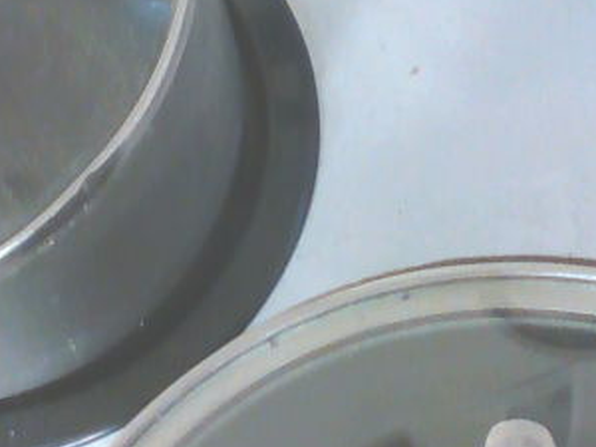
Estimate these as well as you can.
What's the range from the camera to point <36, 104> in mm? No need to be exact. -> About 247 millimeters.
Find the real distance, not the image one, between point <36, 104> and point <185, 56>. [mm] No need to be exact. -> About 32 millimeters.
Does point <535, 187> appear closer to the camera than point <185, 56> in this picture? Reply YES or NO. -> NO.
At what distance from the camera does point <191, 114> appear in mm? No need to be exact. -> About 265 millimeters.
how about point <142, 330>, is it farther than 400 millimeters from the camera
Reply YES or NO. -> NO.
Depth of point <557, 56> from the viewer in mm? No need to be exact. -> About 344 millimeters.
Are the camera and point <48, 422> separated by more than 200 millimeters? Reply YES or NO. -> YES.
